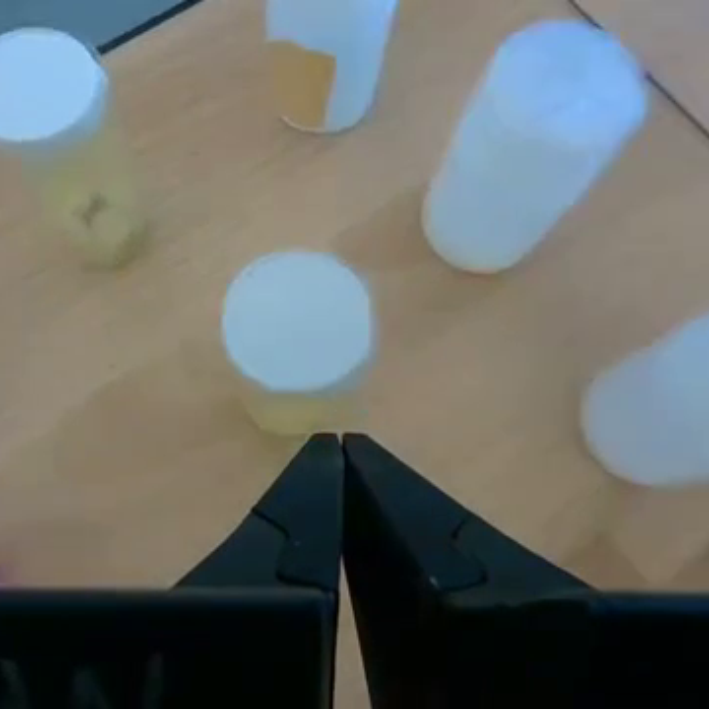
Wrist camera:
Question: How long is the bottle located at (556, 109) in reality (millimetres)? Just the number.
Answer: 63

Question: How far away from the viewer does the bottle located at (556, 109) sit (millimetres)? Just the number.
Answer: 126

